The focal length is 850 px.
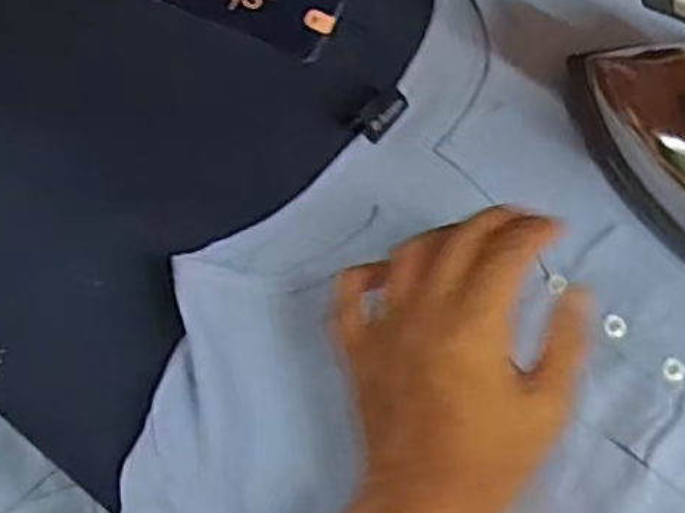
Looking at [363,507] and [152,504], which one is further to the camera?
[152,504]

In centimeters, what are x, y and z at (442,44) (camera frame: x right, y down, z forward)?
(5.1, -10.6, 43.4)

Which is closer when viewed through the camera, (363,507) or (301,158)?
(363,507)

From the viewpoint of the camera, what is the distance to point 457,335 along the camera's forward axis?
299 mm

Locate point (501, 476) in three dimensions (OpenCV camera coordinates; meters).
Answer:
(0.058, 0.080, 0.303)

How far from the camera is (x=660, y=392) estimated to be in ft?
1.217

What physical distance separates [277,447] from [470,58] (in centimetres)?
21.3

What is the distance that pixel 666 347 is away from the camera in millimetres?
377

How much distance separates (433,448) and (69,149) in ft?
0.781

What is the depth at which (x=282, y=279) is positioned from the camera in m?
0.393

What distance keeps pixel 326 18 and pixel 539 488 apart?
0.838ft

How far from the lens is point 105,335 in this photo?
1.350ft

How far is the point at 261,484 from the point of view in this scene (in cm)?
37.3

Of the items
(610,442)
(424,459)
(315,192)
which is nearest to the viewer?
(424,459)

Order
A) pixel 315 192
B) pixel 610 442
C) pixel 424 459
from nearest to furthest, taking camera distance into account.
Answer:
pixel 424 459, pixel 610 442, pixel 315 192

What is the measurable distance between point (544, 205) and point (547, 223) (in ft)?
0.268

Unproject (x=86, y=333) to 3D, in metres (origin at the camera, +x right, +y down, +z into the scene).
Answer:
(-0.119, 0.037, 0.412)

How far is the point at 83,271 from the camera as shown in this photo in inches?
16.33

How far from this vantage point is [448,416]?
30.0cm

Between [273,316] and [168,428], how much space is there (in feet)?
0.218

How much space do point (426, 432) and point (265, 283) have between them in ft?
0.392

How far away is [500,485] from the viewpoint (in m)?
0.303
